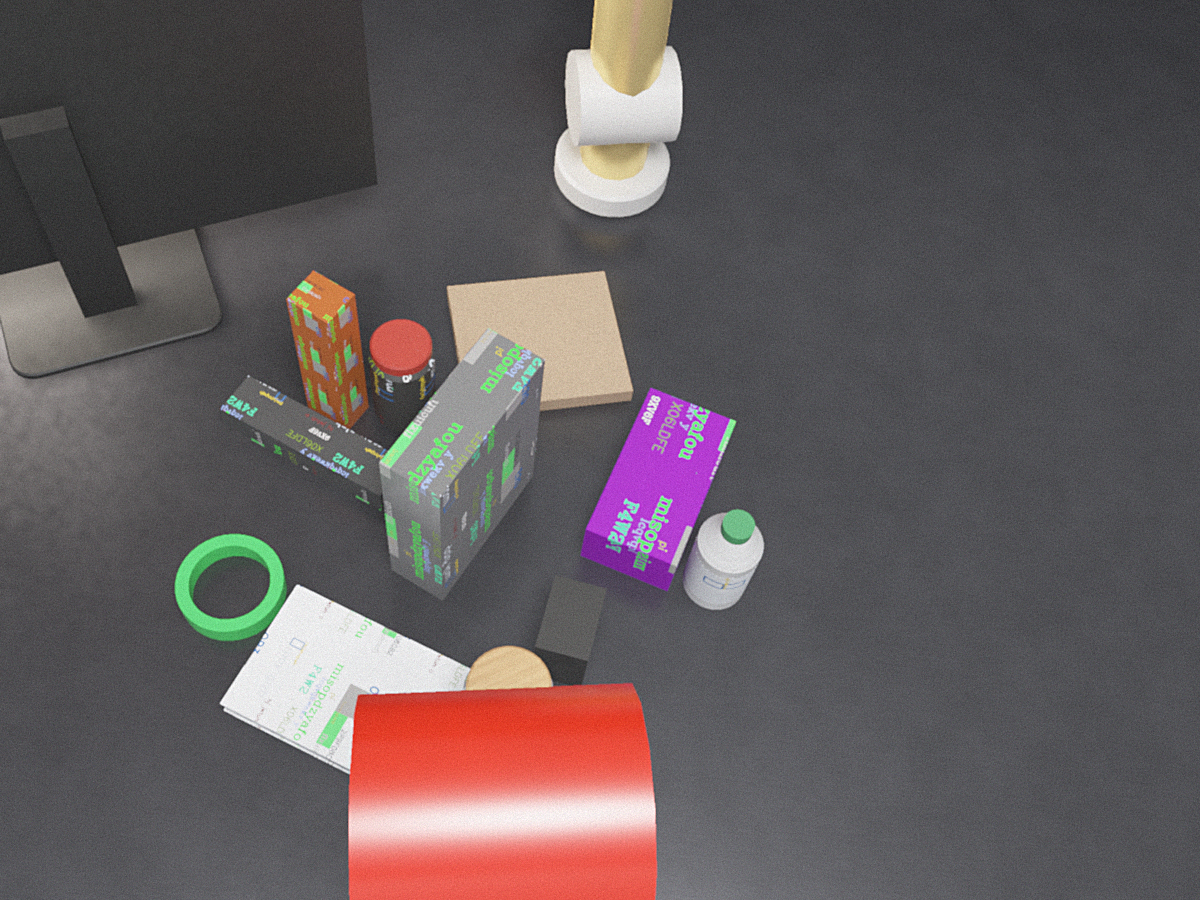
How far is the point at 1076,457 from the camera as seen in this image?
1.370 m

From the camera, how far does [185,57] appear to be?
3.674ft

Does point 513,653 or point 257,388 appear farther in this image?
point 257,388

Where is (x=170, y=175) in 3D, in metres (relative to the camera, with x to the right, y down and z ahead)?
(-0.426, -0.272, 1.233)

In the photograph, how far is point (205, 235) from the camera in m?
1.400

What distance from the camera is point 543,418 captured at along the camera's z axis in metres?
1.328

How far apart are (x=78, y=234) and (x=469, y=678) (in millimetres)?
596

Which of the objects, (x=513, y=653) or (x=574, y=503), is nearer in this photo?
(x=513, y=653)

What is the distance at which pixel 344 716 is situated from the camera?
1.130 meters

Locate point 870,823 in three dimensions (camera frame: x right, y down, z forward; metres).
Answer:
(0.250, 0.346, 1.151)

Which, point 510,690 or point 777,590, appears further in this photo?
point 777,590

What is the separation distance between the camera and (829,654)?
4.030 feet

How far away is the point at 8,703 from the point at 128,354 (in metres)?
0.381

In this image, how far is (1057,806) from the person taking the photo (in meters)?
1.176

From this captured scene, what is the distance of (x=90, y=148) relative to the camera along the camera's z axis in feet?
3.823

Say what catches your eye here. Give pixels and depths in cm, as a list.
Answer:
- book [328,675]: 114.7 cm
- bottle [723,559]: 115.6 cm

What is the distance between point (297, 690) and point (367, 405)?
1.044 ft

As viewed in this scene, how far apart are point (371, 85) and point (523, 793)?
4.034 ft
